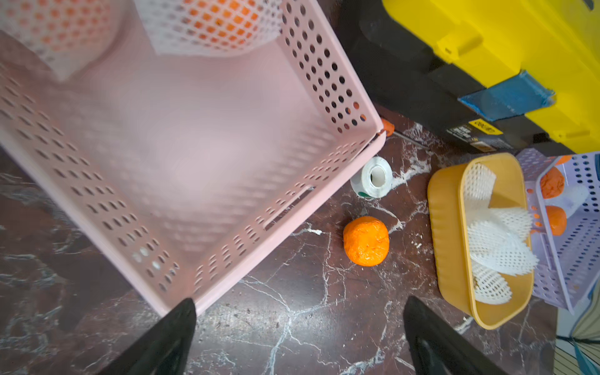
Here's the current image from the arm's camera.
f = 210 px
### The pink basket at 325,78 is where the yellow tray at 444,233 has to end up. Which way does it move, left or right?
left

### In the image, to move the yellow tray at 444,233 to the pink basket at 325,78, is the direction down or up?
up

